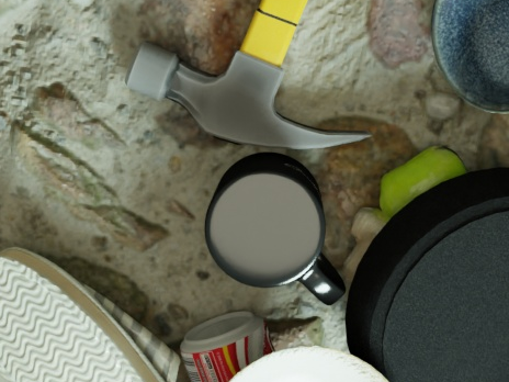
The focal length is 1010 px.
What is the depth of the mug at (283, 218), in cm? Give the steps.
Endpoints: (272, 152), (272, 287)
True size ~ 9.2 cm
Size in the image = 287 - 152 = 135 px
Distance from the camera = focal length * true size / size in the image = 1010 * 9.2 / 135 = 68.8 cm
